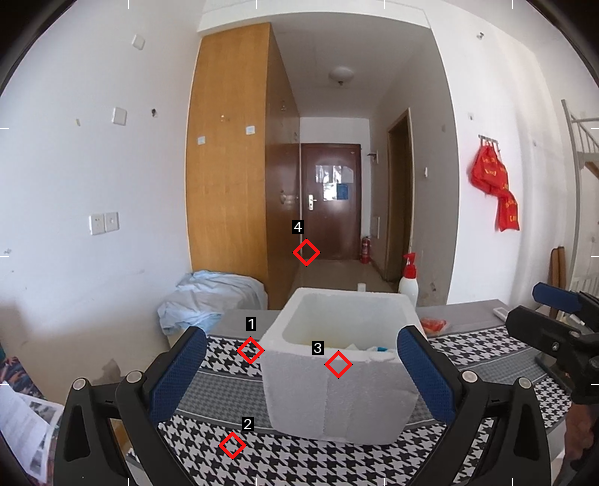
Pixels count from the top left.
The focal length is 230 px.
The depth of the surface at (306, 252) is 4.0 m.
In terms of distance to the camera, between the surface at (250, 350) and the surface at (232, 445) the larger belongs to the surface at (250, 350).
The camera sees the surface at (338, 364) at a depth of 0.2 m.
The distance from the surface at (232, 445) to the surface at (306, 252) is 3.8 m.
